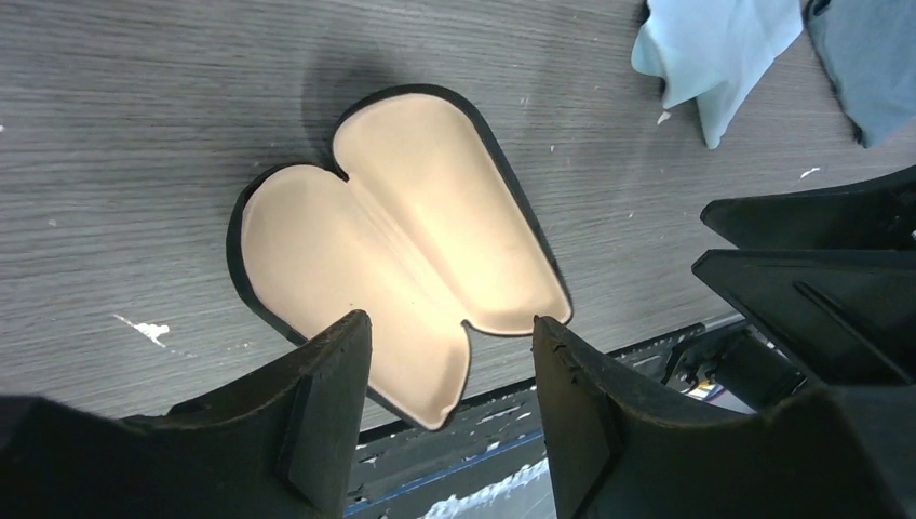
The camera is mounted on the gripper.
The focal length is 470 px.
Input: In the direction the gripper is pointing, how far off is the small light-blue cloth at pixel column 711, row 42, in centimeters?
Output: 15.7 centimeters
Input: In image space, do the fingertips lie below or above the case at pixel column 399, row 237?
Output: below
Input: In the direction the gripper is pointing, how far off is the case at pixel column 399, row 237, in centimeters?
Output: 5.3 centimeters
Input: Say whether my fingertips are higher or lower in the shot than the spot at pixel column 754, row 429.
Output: higher
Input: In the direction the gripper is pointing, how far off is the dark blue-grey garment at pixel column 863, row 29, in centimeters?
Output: 24.5 centimeters
